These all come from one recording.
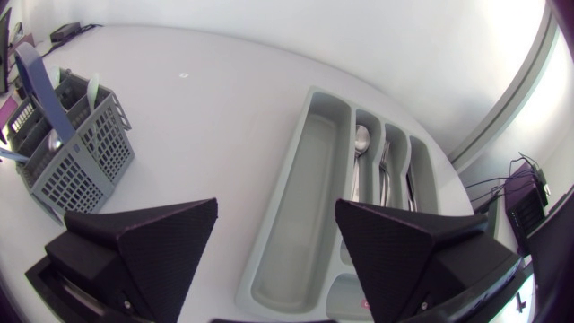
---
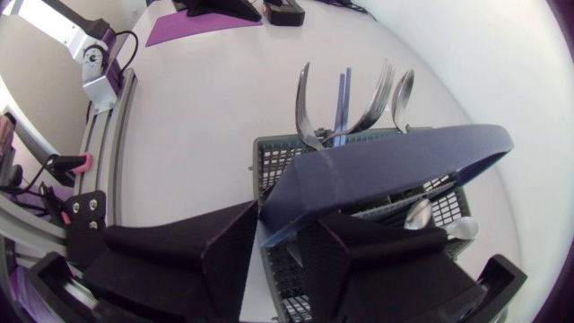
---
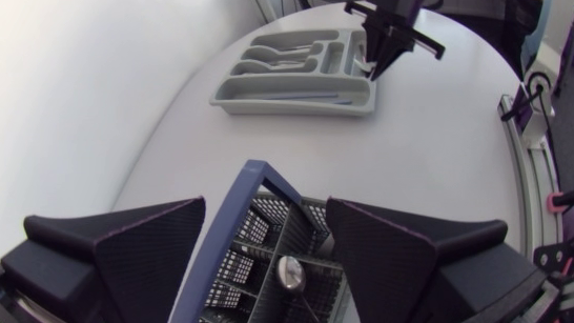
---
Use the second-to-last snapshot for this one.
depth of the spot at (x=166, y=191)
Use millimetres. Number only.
248
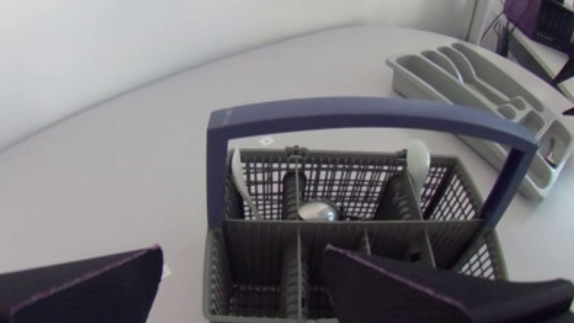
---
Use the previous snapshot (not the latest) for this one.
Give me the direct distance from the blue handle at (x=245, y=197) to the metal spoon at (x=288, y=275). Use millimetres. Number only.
111
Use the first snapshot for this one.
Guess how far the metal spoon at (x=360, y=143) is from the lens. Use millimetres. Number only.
348
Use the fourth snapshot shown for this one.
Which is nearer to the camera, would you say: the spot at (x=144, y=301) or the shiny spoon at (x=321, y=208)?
spot at (x=144, y=301)
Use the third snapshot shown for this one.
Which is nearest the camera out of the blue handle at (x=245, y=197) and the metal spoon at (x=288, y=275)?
blue handle
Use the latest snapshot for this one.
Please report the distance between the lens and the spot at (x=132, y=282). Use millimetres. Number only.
83
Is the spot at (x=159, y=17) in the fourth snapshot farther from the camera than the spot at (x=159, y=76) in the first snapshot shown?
yes
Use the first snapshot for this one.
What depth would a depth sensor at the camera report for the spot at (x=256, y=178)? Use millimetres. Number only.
283
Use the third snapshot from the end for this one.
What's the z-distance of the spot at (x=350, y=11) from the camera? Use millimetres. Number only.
712
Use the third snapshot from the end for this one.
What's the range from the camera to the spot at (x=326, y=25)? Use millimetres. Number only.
564
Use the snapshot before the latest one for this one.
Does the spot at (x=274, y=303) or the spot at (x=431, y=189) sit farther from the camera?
spot at (x=431, y=189)
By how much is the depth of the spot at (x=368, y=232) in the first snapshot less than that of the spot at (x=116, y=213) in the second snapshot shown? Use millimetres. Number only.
130
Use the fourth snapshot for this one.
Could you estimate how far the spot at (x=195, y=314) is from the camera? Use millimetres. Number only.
286
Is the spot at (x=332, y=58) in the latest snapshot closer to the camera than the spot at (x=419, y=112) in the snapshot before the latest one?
no
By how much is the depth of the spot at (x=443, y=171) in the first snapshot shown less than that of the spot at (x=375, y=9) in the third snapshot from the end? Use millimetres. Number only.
271
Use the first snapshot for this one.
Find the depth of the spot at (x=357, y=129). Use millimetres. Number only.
360
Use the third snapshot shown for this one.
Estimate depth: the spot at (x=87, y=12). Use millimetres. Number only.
373
